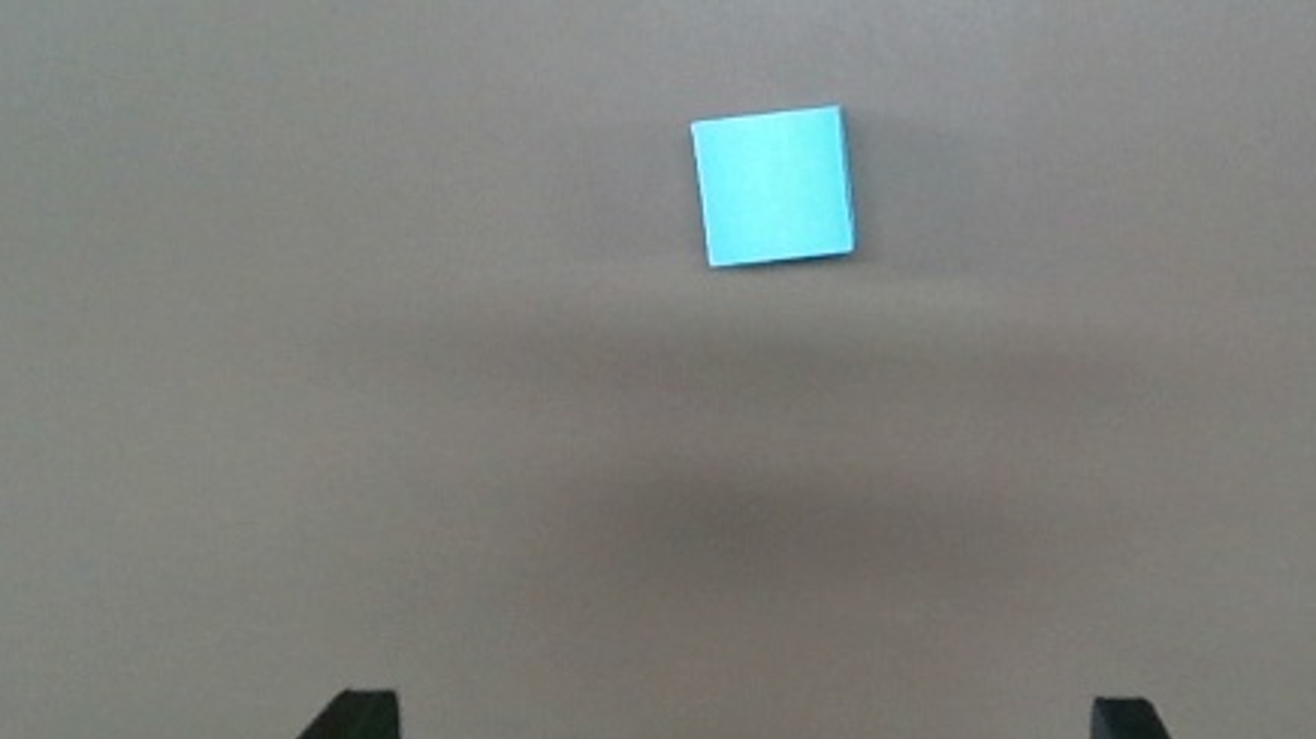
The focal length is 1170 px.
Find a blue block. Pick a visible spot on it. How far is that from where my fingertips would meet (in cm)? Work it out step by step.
Where the fingertips would meet: pixel (751, 720), depth: about 16.4 cm
Blue block: pixel (777, 203), depth: about 50.9 cm
Forward = object depth - fingertip depth = 50.9 - 16.4 = 34.5 cm
Right of the fingertips: about -1.0 cm
Down from the fingertips: about -9.5 cm
Total distance = sqrt(forward^2 + right^2 + down^2) = sqrt(34.5^2 + (-1.0)^2 + (-9.5)^2) = 35.8 cm
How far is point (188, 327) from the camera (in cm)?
54.9
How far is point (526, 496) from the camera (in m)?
0.563
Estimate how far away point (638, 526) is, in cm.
56.5
